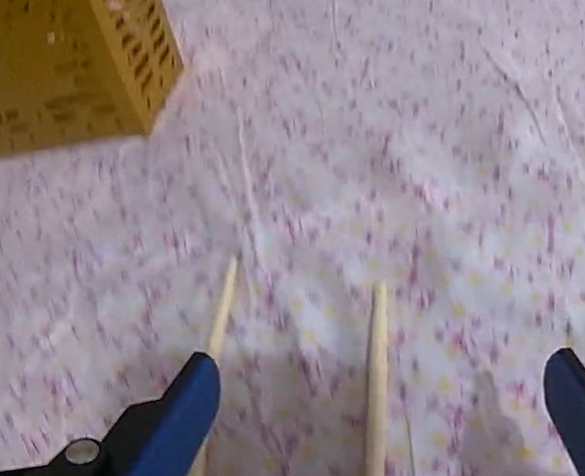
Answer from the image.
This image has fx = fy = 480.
What's the z-distance of the spot at x=571, y=64 from the camera? Reply in plain English.
The depth is 228 mm.

Estimate, in the real 3D scene, the distance from the spot at x=313, y=467 to the spot at x=319, y=35. Reply in plain English.
~255 mm

From the camera's point of view, is the spot at x=319, y=35 or the spot at x=551, y=453 farther away? Reply in plain English.
The spot at x=319, y=35 is deeper.

What's the camera's distance to the spot at x=313, y=467? Reply in plain English.
The spot at x=313, y=467 sits about 143 mm away.

The spot at x=52, y=425 — depth? Reply in plain English.
I'd say 171 mm.

what depth is the spot at x=10, y=241 at
Reply in plain English.
I'd say 243 mm.

